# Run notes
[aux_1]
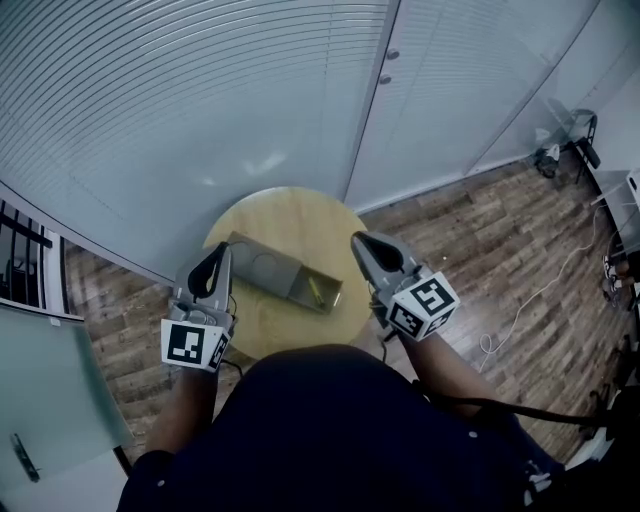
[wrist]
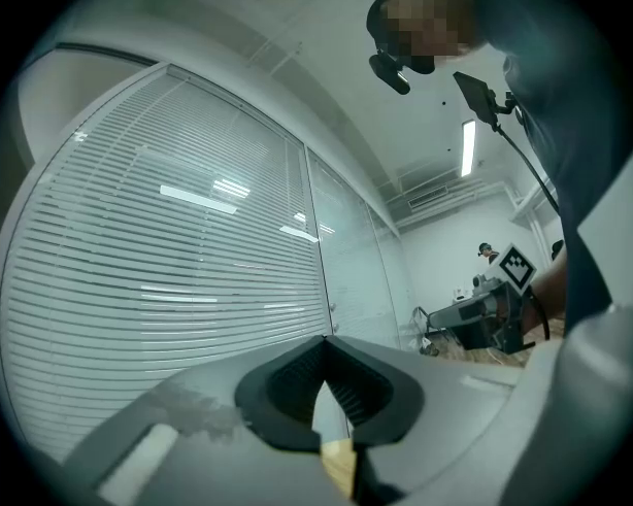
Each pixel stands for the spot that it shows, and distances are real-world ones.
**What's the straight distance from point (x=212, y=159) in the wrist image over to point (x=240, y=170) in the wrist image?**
13.0 cm

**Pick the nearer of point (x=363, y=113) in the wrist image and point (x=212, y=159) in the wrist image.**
point (x=212, y=159) in the wrist image

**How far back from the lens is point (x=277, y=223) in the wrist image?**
68.5 cm

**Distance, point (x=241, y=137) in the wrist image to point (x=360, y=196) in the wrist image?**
153.7 cm

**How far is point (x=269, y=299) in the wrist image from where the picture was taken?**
53.2 cm

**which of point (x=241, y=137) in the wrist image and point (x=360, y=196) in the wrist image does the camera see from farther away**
point (x=360, y=196) in the wrist image

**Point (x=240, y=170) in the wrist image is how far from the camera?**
60.9 cm

